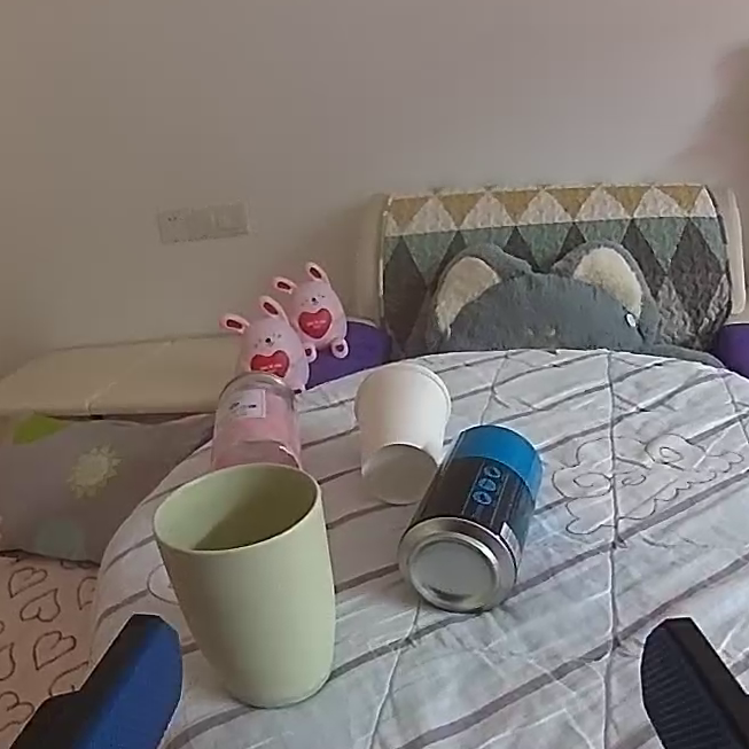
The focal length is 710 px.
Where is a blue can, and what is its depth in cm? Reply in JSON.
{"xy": [462, 545], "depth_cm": 35.7}
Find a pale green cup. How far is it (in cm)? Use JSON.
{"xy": [251, 576], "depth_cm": 28.2}
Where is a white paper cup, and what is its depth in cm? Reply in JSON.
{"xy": [405, 405], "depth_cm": 49.5}
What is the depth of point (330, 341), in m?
1.190
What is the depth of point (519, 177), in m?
1.378
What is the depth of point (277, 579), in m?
0.288
